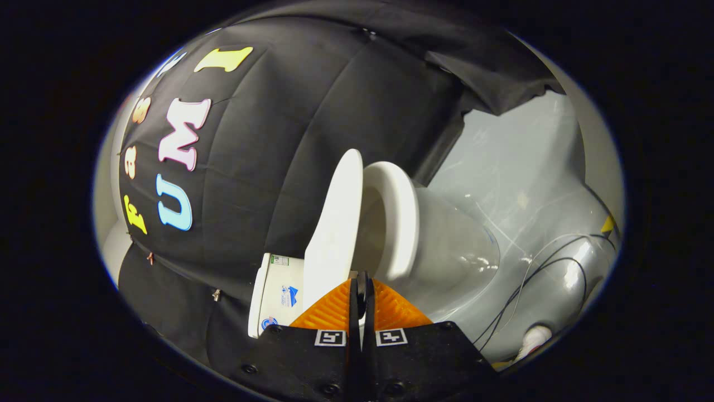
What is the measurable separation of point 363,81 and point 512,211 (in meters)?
0.74

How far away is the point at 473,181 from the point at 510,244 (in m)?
0.30

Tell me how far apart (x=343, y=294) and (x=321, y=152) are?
0.65m

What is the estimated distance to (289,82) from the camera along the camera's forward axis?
0.48m

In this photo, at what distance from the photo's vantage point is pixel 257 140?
574mm

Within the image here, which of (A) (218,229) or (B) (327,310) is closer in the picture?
(B) (327,310)

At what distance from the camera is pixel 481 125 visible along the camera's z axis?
59.6 cm

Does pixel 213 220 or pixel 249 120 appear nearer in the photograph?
pixel 249 120

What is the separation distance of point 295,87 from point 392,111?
1.290ft

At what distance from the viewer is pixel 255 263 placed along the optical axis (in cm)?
86.8

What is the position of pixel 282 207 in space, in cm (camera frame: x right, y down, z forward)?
(-34.6, -0.5, 74.7)

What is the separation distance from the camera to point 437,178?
74.7 centimetres

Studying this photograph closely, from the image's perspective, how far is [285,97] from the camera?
1.674ft

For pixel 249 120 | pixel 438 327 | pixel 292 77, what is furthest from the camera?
pixel 249 120

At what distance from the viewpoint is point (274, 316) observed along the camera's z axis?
0.34 metres

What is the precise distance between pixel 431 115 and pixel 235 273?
1.45 m

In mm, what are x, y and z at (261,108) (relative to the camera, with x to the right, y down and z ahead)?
(-375, -429, 507)

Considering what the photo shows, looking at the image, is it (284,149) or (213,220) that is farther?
(213,220)

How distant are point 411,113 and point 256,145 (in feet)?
2.10

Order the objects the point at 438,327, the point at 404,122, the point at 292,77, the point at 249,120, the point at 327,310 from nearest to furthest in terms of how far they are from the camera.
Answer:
the point at 438,327 < the point at 327,310 < the point at 292,77 < the point at 249,120 < the point at 404,122

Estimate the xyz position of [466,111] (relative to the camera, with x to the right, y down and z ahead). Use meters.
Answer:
(0.519, -0.551, 0.674)

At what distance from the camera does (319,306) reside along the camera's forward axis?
0.10 meters

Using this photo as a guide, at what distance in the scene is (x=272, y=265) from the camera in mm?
523
